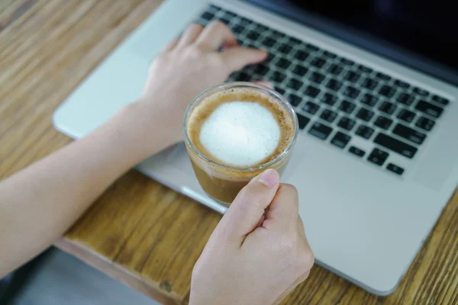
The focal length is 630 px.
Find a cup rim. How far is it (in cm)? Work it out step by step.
Location: (241, 85)
Edges: (183, 123), (298, 126)
Span in the image = sqrt((298 - 183)^2 + (126 - 123)^2) = 115 px
True span ≈ 9.0 cm
Distance from the camera = focal length * true span / span in the image = 630 * 9.0 / 115 = 49.3 cm
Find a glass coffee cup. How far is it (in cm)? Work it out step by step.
Location: (227, 173)
Edges: (203, 188), (272, 89)
Span in the image = sqrt((272 - 203)^2 + (188 - 89)^2) = 121 px
True span ≈ 9.4 cm
Distance from the camera = focal length * true span / span in the image = 630 * 9.4 / 121 = 48.9 cm
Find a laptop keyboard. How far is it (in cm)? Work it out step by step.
Location: (339, 94)
Edges: (199, 17), (424, 142)
Span in the image = sqrt((424 - 199)^2 + (142 - 17)^2) = 257 px
True span ≈ 23.9 cm
Distance from the camera = focal length * true span / span in the image = 630 * 23.9 / 257 = 58.6 cm
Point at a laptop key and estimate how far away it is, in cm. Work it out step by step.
Location: (395, 146)
Edges: (375, 136), (415, 153)
Span in the image = sqrt((415 - 375)^2 + (153 - 136)^2) = 43 px
True span ≈ 3.8 cm
Distance from the camera = focal length * true span / span in the image = 630 * 3.8 / 43 = 55.7 cm
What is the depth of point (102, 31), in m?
0.655
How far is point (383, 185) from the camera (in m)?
0.538
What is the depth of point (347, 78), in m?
0.602
